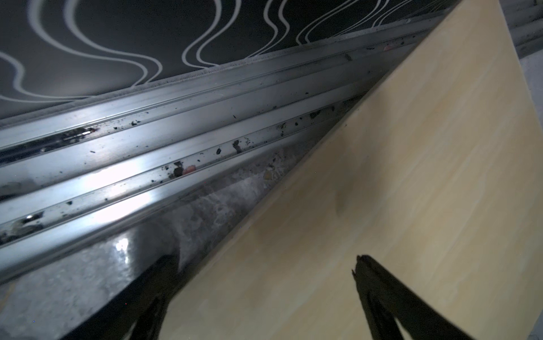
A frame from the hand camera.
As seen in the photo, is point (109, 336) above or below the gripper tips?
Below
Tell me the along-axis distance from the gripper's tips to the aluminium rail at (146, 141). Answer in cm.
About 5.0 cm
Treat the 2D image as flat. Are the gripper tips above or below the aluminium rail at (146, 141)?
Below
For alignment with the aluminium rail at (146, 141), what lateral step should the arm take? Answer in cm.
7.7 cm to the left
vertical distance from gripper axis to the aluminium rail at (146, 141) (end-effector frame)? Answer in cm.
4.3 cm up
